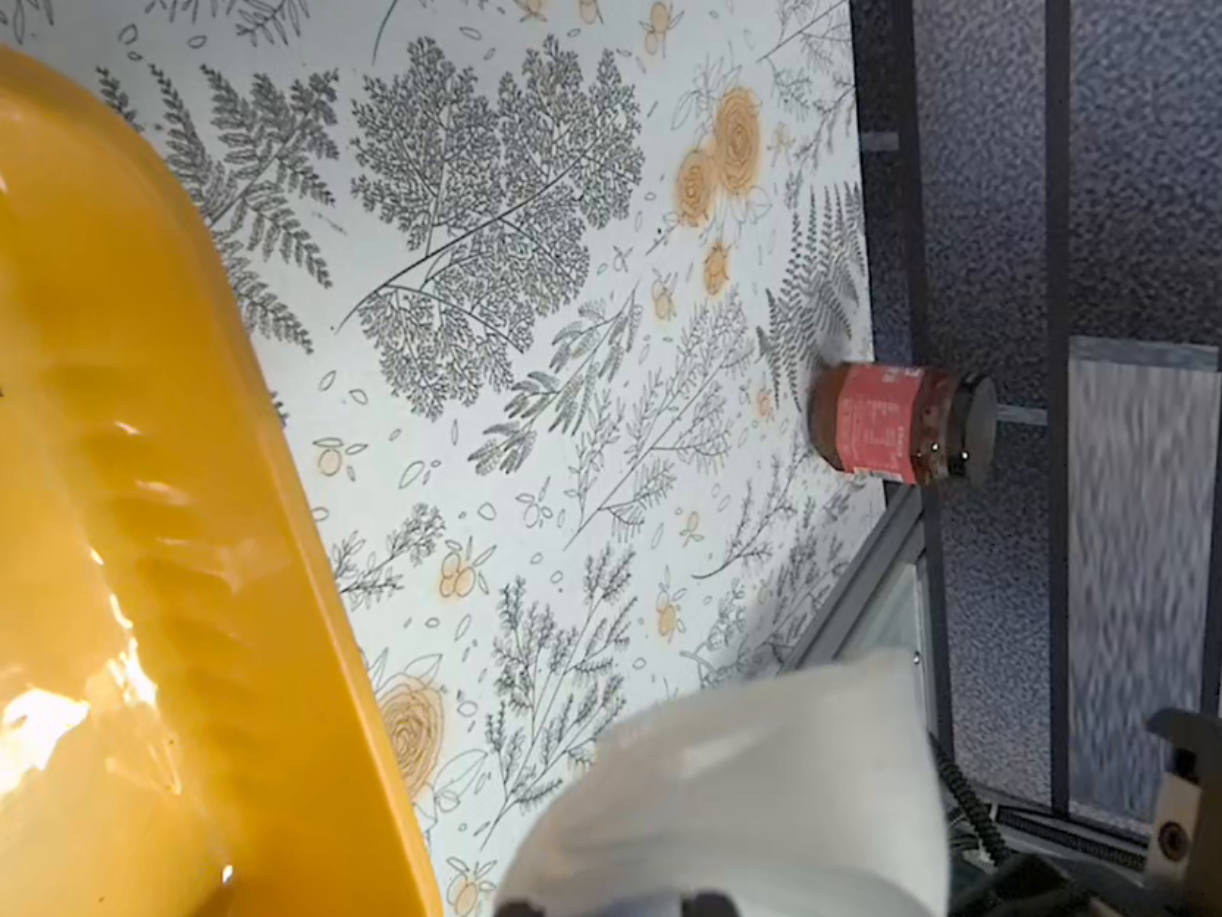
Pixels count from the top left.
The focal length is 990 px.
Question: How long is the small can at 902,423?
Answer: about 9.3 cm

